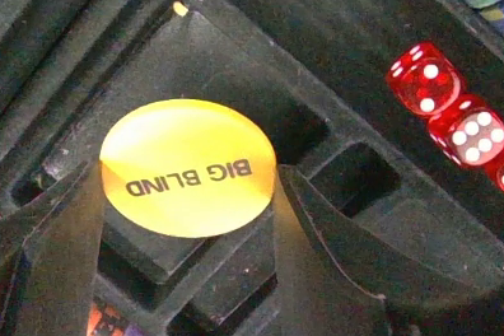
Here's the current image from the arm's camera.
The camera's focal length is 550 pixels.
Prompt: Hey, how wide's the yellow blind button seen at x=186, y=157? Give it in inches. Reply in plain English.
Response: The estimated width of the yellow blind button seen at x=186, y=157 is 1.7 inches.

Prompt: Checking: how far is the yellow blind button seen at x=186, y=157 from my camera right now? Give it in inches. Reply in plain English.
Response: The estimated depth of the yellow blind button seen at x=186, y=157 from the camera is 5.4 inches.

